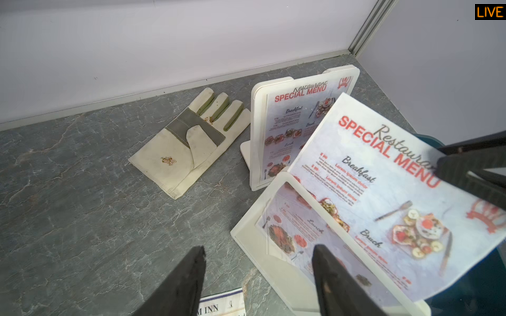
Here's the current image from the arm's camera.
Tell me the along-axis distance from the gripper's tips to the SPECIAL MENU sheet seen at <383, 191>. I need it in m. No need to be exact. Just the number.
0.05
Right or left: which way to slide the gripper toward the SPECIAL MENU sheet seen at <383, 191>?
right
